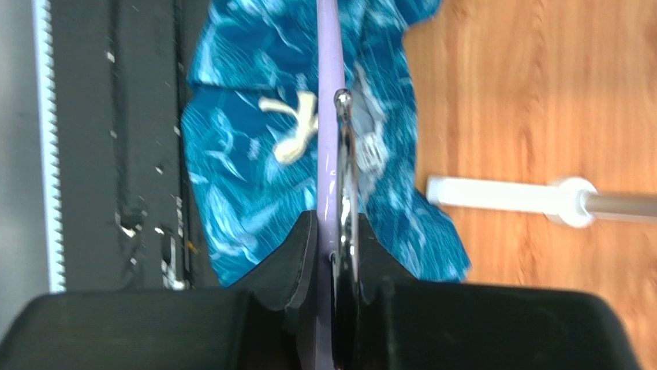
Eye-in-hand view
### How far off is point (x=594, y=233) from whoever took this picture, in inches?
18.5 in

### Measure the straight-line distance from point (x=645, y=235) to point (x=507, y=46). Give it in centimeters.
30.9 cm

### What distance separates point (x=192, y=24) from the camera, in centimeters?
38.5 cm

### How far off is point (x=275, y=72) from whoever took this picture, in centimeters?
35.5 cm

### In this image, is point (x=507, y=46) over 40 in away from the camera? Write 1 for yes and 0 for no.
0

